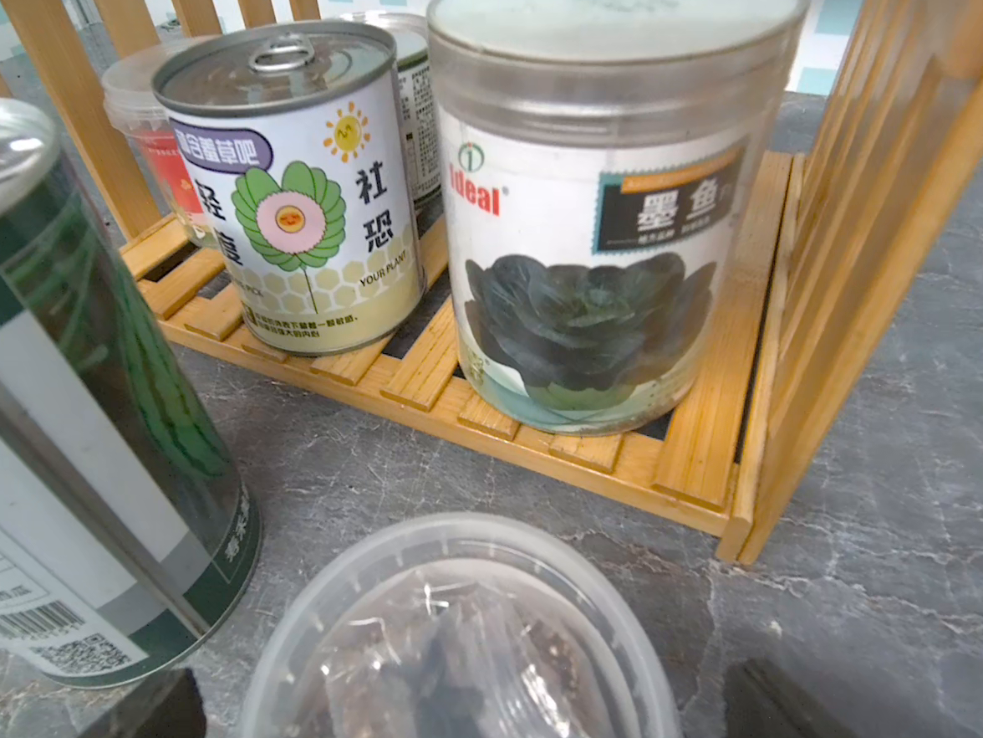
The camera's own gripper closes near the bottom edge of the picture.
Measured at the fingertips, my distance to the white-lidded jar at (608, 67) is four inches.
